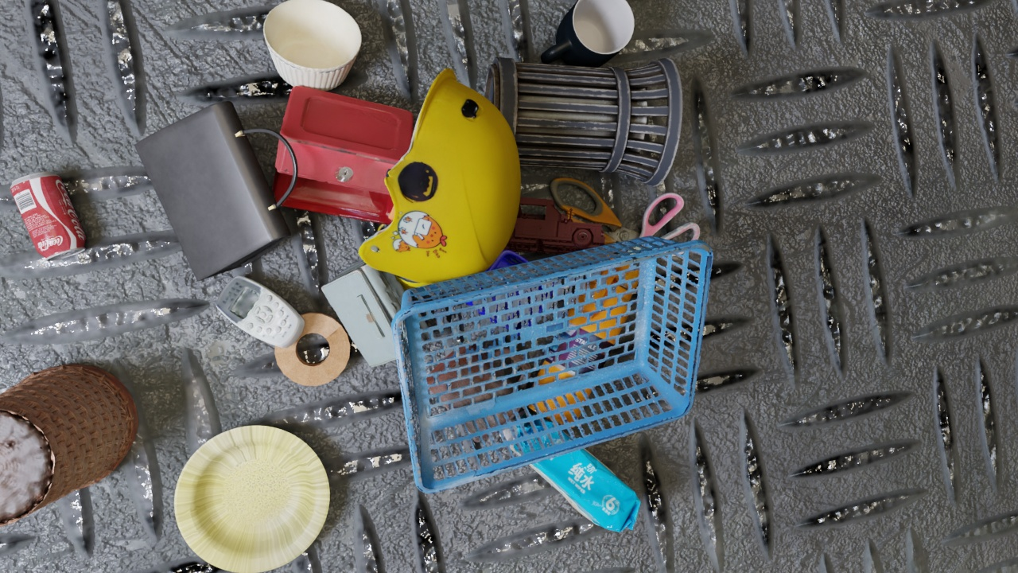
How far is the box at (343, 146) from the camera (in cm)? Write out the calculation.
Edges: (282, 120), (408, 149)
Real size ≈ 15.8 cm
Apparent size = √((408 − 282)² + (149 − 120)²) = 129 px
Focal length ≈ 730 px
Distance from the camera = focal length × real size / apparent size = 730 × 15.8 / 129 = 89.4 cm
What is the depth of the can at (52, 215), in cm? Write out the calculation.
Edges: (31, 174), (65, 254)
Real size ≈ 10.3 cm
Apparent size = √((65 − 31)² + (254 − 174)²) = 87 px
Distance from the camera = focal length × real size / apparent size = 730 × 10.3 / 87 = 86.4 cm
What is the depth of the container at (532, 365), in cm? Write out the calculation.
Edges: (400, 385), (704, 316)
Real size ≈ 36.2 cm
Apparent size = √((704 − 400)² + (385 − 316)²) = 312 px
Distance from the camera = focal length × real size / apparent size = 730 × 36.2 / 312 = 84.7 cm
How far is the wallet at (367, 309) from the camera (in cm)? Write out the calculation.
Edges: (341, 275), (394, 360)
Real size ≈ 12.7 cm
Apparent size = √((394 − 341)² + (360 − 275)²) = 100 px
Distance from the camera = focal length × real size / apparent size = 730 × 12.7 / 100 = 92.7 cm
